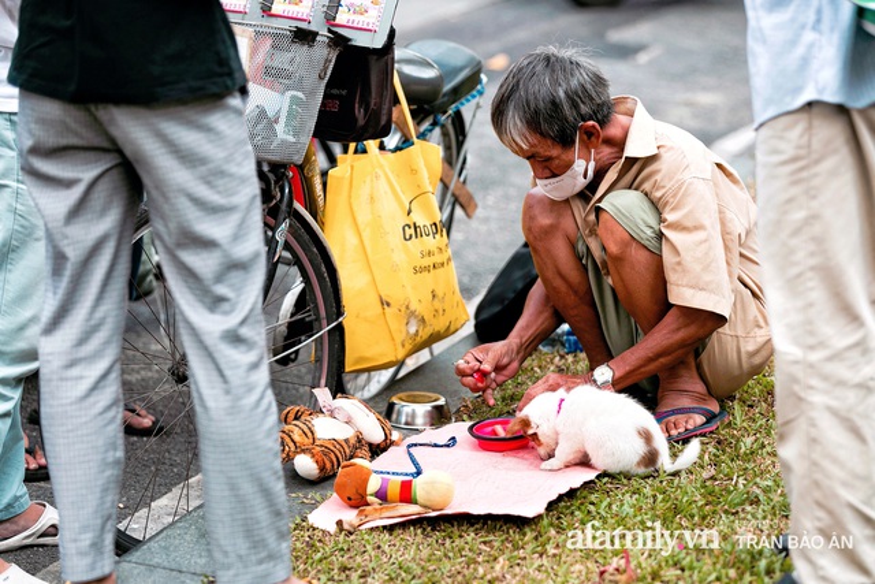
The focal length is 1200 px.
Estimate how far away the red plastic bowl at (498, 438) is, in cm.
350.4
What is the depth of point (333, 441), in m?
3.432
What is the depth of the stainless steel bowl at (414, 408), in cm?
381.6
